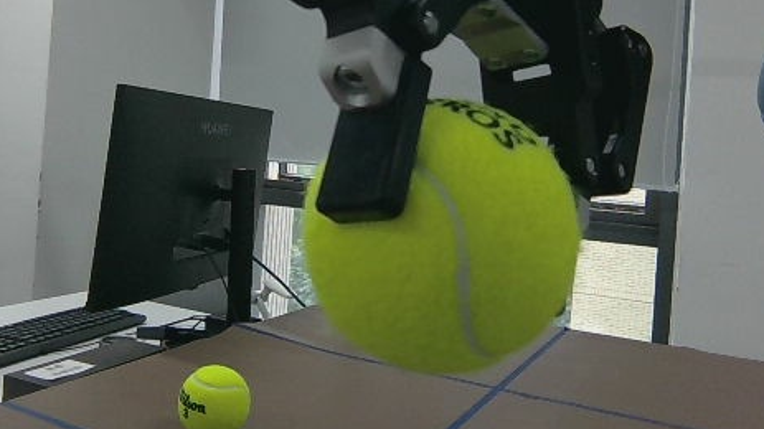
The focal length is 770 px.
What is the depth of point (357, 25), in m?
0.166
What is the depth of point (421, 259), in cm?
16.7
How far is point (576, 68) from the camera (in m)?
0.229
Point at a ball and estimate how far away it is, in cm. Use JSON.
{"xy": [446, 286], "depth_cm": 16.7}
